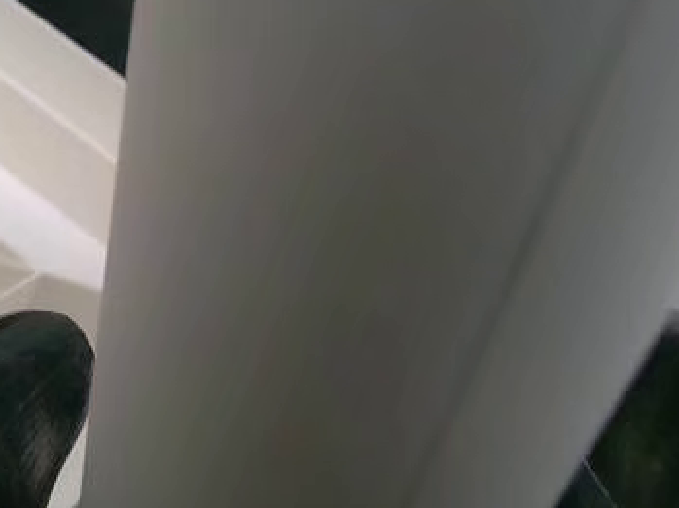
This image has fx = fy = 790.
Q1. Work out how far the leaning leg located at (409, 189) is from the camera's viewpoint.
A1. ~5.2 cm

Q2. Where along the depth axis is the surface at (444, 145), counting from the camera?
A2. ~5.1 cm

Q3. in the picture how much farther away the surface at (41, 413) is than the surface at (347, 195)
A3. ~2.4 cm

Q4. How far from the camera would you say the surface at (489, 306) is?
A4. ~5.7 cm

Q5. How far would I have to move to get from the surface at (444, 145) to the surface at (104, 503) in a straight line?
A5. ~4.0 cm

Q6. Please tell me the depth of the surface at (104, 503) as seen from the camera.
A6. ~6.4 cm

Q7. For this image, is the surface at (648, 446) less than 4 cm away from the camera?
A7. No

Q8. Could you estimate how far the surface at (569, 39) is from the camera?
A8. ~5.2 cm

